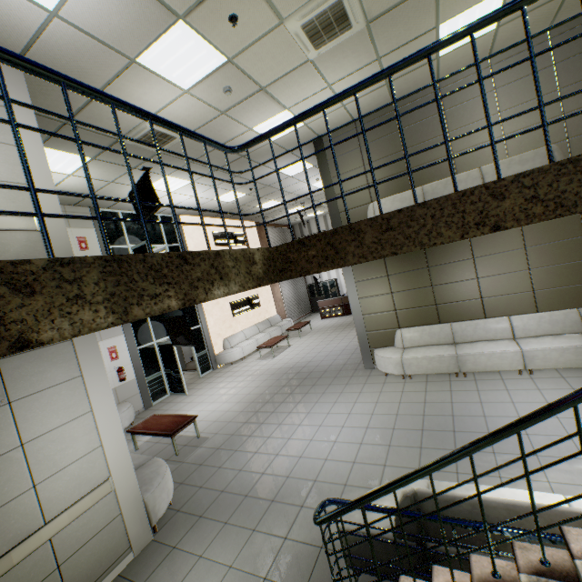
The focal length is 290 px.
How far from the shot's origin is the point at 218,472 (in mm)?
5379

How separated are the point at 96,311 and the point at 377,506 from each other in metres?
2.90

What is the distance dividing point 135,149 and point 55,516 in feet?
21.9

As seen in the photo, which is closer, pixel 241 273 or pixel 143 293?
pixel 143 293

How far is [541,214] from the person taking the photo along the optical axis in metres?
1.64

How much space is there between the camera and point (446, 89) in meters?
6.71

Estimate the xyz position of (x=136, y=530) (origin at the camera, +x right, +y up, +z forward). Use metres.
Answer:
(-2.14, -3.33, 4.04)

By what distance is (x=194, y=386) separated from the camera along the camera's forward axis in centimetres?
1087

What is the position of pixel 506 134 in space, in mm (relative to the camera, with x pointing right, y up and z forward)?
(4714, 3424, 6352)

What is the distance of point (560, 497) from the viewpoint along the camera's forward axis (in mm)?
2758

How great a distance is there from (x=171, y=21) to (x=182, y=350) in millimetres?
12702

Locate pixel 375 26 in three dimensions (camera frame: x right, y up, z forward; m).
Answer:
(1.35, 4.25, 4.68)

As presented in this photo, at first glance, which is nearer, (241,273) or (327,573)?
(241,273)

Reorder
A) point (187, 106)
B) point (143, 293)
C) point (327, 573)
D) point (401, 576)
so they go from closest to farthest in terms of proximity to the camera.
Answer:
point (143, 293), point (401, 576), point (327, 573), point (187, 106)

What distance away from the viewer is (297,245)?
2.33 m

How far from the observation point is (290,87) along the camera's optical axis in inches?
224

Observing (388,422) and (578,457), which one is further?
(388,422)

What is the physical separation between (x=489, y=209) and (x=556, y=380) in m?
6.11

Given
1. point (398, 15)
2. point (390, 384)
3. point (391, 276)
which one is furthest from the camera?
point (391, 276)

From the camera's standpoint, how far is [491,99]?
6.38 meters

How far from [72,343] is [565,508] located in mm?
5225

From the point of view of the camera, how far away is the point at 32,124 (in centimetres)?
383

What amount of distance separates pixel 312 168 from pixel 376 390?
25.6ft
